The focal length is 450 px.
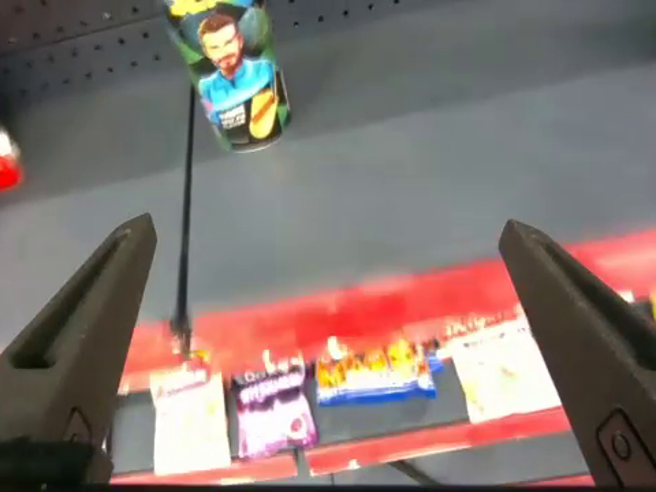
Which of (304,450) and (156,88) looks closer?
(156,88)

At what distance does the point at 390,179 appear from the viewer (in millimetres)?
314

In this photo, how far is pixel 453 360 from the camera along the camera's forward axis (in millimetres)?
628

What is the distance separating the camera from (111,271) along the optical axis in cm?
9.6

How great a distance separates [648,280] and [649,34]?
8.34 inches

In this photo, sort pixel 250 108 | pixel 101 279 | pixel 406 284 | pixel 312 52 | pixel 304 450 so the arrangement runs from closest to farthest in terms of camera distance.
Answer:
pixel 101 279 → pixel 406 284 → pixel 250 108 → pixel 312 52 → pixel 304 450

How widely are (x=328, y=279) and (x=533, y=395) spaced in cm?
45.9

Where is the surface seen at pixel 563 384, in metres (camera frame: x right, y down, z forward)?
(0.051, 0.030, 0.101)

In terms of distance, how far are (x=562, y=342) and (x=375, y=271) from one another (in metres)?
0.17

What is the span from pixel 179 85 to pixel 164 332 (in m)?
0.25

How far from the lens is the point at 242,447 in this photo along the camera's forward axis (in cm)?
60.0

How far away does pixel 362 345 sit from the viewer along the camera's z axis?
289 millimetres

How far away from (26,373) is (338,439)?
22.99 inches

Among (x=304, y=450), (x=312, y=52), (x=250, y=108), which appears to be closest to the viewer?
(x=250, y=108)

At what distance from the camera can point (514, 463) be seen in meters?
0.92

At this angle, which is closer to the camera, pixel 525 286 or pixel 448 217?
pixel 525 286

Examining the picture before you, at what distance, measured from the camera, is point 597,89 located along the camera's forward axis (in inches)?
13.36

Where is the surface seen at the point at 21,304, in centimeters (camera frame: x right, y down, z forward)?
(-21.4, 4.1, 29.6)

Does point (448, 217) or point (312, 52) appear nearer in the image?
point (448, 217)

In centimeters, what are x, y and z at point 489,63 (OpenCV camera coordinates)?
(13.1, -14.8, 37.6)

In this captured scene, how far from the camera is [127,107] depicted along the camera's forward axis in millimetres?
415

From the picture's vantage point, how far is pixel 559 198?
0.937ft

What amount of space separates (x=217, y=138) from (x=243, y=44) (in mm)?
91
